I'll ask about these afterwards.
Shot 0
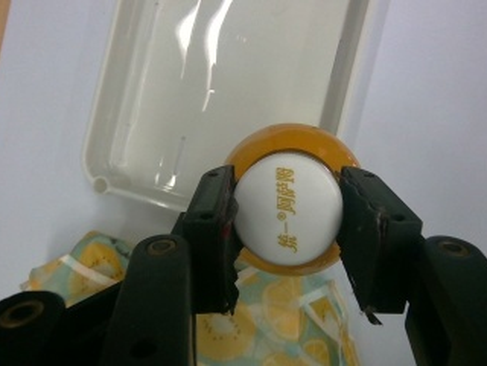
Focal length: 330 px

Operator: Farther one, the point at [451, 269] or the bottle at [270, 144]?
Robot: bottle at [270, 144]
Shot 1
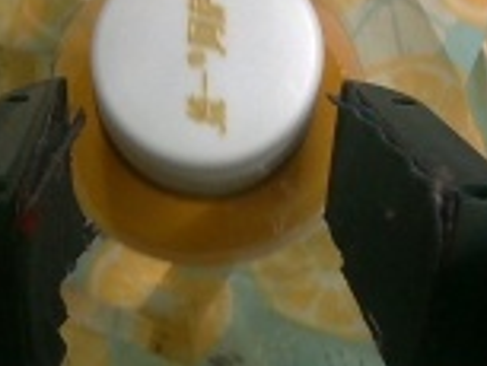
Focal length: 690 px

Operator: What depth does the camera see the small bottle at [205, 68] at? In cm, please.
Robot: 7.5
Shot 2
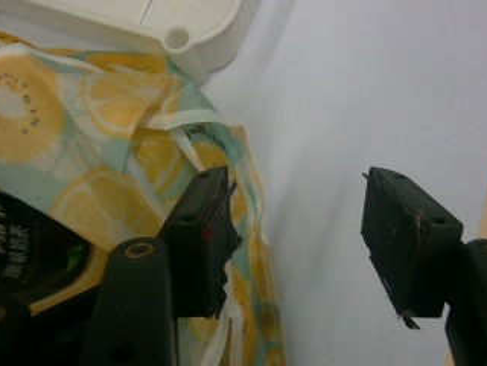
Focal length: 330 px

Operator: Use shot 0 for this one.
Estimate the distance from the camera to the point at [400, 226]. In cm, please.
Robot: 7.1
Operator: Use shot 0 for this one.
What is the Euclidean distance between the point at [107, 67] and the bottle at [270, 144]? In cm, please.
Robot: 22.6
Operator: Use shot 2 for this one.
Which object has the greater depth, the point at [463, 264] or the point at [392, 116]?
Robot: point at [392, 116]
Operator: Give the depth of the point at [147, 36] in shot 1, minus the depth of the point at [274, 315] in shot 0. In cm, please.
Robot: -15.3
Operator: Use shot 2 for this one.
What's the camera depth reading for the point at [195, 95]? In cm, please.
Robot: 15.9
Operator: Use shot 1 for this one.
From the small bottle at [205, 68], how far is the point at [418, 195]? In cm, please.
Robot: 2.7
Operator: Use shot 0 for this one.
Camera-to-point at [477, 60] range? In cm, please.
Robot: 27.2
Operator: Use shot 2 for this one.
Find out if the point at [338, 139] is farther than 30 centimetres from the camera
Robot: no
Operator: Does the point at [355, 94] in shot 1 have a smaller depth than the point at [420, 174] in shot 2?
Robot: yes
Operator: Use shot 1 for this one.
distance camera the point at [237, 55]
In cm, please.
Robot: 7.5
